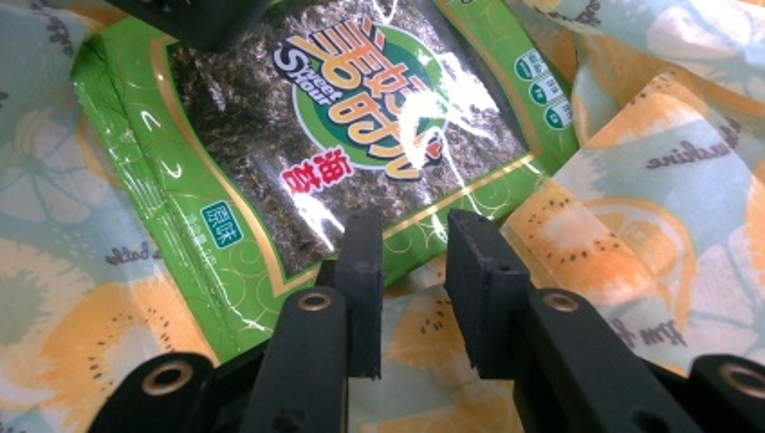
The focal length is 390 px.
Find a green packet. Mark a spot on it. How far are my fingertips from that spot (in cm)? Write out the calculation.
Where the fingertips would meet: at (412, 238), depth ≈ 11.2 cm
Green packet: at (383, 103), depth ≈ 12.6 cm
Ahead = object depth − fingertip depth = 12.6 − 11.2 = 1.4 cm
Right of the fingertips ≈ -0.8 cm
Down from the fingertips ≈ -4.2 cm
Total distance = √(ahead² + right² + down²) = √(1.4² + (-0.8)² + (-4.2)²) = 4.5 cm
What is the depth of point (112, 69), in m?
0.12
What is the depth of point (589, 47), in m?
0.12
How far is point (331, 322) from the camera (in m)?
0.06
